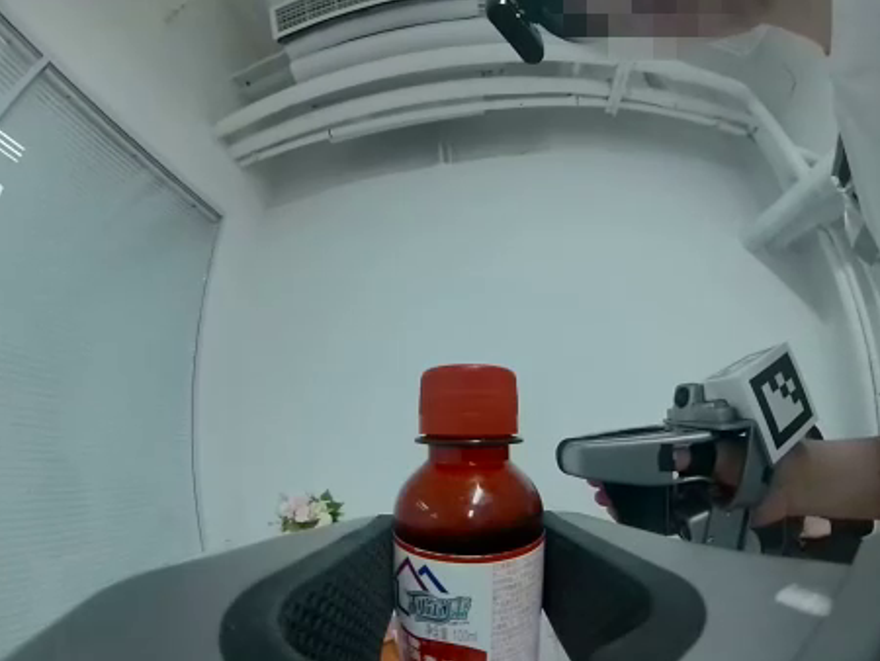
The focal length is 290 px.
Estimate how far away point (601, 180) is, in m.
1.328
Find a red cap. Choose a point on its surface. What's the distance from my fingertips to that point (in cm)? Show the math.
Where the fingertips would meet: at (490, 506), depth: about 11.0 cm
Red cap: at (470, 396), depth: about 8.5 cm
Ahead = object depth - fingertip depth = 8.5 - 11.0 = -2.5 cm
Right of the fingertips: about -0.8 cm
Down from the fingertips: about -4.6 cm
Total distance = sqrt(ahead^2 + right^2 + down^2) = sqrt((-2.5)^2 + (-0.8)^2 + (-4.6)^2) = 5.3 cm
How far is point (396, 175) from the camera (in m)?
1.391
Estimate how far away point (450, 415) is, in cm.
8.4
